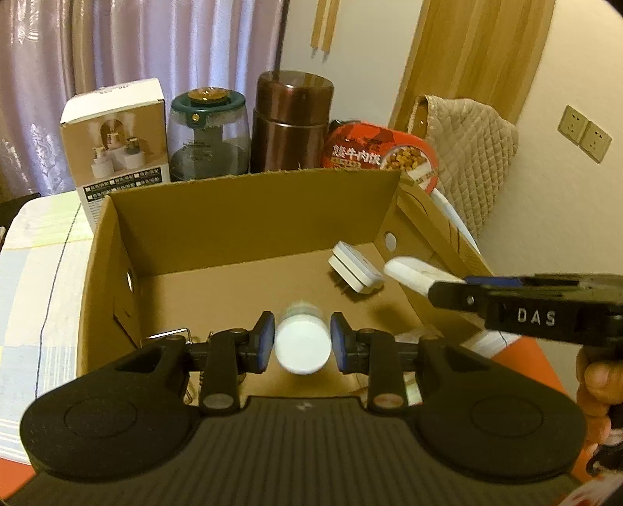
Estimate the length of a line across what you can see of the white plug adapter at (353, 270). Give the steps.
Real size ≈ 3.6 cm
Edges: (344, 280), (366, 258)
Size in the image = √((366 − 344)² + (280 − 258)²) = 31 px
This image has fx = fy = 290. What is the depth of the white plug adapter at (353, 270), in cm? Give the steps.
Depth = focal length × real size / size in the image = 290 × 3.6 / 31 = 33.7 cm
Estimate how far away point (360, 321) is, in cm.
32.5
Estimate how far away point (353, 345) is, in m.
0.10
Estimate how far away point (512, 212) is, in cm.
74.0
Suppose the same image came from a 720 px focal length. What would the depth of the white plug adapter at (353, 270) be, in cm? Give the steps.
Depth = focal length × real size / size in the image = 720 × 3.6 / 31 = 83.6 cm
